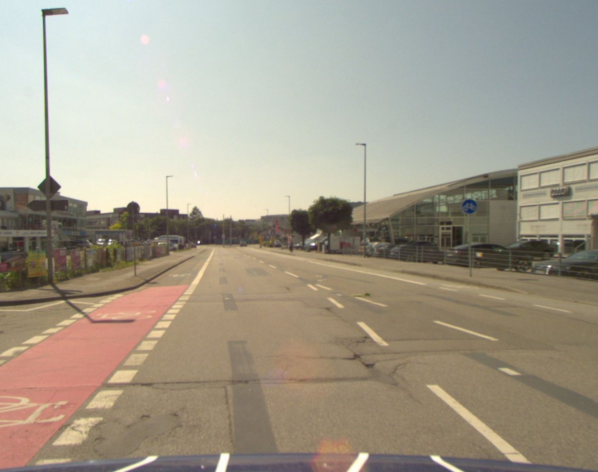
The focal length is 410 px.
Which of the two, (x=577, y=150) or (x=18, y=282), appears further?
(x=577, y=150)

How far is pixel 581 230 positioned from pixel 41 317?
42013 mm

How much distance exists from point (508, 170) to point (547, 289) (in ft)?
142

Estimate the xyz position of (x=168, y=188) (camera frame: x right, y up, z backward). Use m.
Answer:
(-15.35, 5.44, -45.41)

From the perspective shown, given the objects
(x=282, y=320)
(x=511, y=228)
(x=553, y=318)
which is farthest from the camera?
(x=511, y=228)

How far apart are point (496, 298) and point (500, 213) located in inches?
1778

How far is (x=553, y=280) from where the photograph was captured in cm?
1642

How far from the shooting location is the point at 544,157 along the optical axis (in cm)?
4294

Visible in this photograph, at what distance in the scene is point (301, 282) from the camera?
15698 mm

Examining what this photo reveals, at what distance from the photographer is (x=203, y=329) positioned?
7.28m

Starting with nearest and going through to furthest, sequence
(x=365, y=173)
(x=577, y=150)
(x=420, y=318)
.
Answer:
1. (x=420, y=318)
2. (x=365, y=173)
3. (x=577, y=150)

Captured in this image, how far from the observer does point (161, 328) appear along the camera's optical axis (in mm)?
7296

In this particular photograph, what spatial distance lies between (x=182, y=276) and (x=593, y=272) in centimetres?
1546

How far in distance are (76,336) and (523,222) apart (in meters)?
46.5

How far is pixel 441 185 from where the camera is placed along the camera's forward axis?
5375cm

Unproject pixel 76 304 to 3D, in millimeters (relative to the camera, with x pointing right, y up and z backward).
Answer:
(-5950, -1831, -9936)

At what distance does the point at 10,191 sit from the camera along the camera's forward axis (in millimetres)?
58468

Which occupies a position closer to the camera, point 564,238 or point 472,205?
point 472,205

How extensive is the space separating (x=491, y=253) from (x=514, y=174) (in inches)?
1546

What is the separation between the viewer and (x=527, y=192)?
4513 centimetres

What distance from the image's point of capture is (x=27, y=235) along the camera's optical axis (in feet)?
159

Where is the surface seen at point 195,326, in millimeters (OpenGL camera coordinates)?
(-2040, -1738, -7573)

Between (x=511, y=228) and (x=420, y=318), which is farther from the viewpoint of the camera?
(x=511, y=228)
